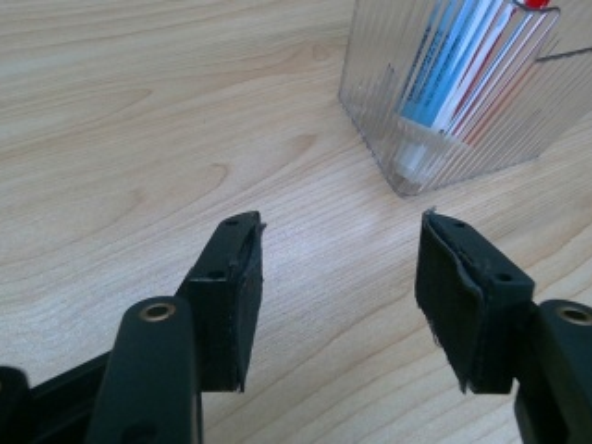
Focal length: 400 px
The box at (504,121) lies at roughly 16.5 cm from the camera.
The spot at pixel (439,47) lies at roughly 14.1 cm from the camera.
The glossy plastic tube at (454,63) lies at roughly 13.7 cm from the camera.
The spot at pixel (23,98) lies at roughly 20.5 cm from the camera.
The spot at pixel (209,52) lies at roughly 23.9 cm from the camera.
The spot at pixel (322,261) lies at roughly 18.2 cm from the camera.
